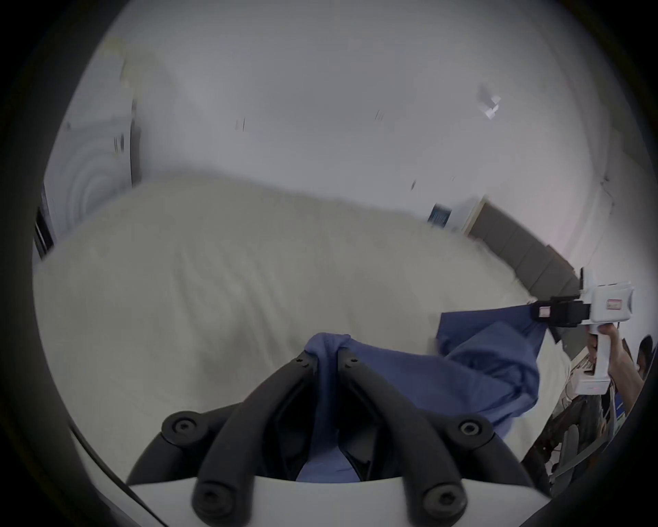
Guess how far pixel (270, 350) is from the lens. Answer in millimeters. Just the number. -> 256
Between pixel (191, 310) and pixel (270, 350), what's the distance? Answer in millimeters. Just the number. -> 143
Can you tell how far pixel (212, 269) is from the camera? Answer in millimeters. Just the number. -> 331
From where this photo was taken, how far away is pixel (266, 128)? Answer in millimeters. Just the number. -> 742
Please tell me the depth of pixel (349, 331) as seen from the camera. Answer in millimeters. Just the number. -> 322
Please compute the straight-line distance between pixel (289, 130) and pixel (349, 331). Answer in millimeters. Just the number. -> 899
How far into the scene is pixel (289, 130), counting from the camera? Answer in millimeters. Just the number. -> 766
How far is pixel (191, 310) from me, looking through this camera? Answer in millimeters. Just the number. -> 254
